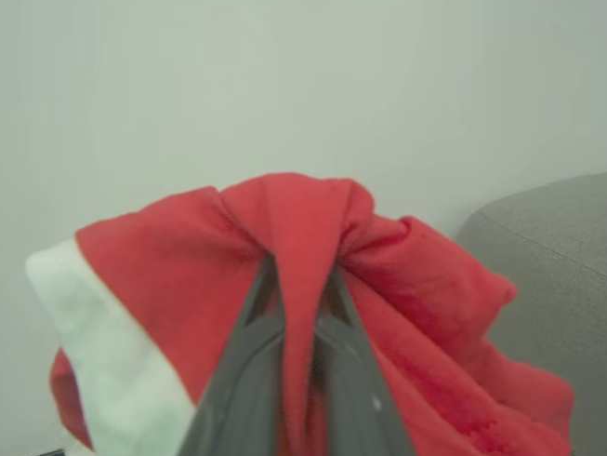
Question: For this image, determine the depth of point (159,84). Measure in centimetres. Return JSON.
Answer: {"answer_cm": 54.7}

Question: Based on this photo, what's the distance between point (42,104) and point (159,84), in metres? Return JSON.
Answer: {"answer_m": 0.134}

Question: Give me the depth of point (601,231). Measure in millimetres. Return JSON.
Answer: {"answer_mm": 567}

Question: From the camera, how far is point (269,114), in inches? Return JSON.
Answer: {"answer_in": 24.0}

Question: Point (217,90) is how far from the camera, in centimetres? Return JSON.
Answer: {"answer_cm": 57.5}

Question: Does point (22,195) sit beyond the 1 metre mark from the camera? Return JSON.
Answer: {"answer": false}

